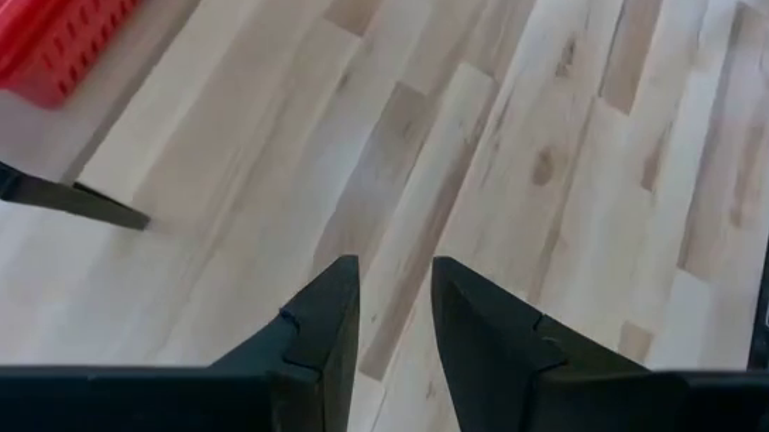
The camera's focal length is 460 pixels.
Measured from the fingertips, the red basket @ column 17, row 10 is 5.1 inches away.
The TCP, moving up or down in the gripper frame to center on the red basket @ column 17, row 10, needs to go 2.4 inches up.
